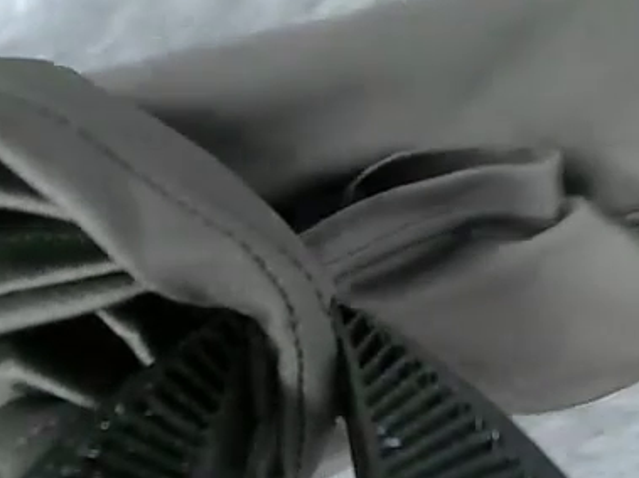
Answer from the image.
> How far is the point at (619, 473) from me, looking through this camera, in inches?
9.1 inches
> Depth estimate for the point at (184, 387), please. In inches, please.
4.2 inches
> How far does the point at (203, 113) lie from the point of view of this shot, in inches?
7.0 inches
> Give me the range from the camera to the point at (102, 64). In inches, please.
8.4 inches
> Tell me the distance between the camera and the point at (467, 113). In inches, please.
7.3 inches
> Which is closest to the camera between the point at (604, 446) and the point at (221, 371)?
the point at (221, 371)
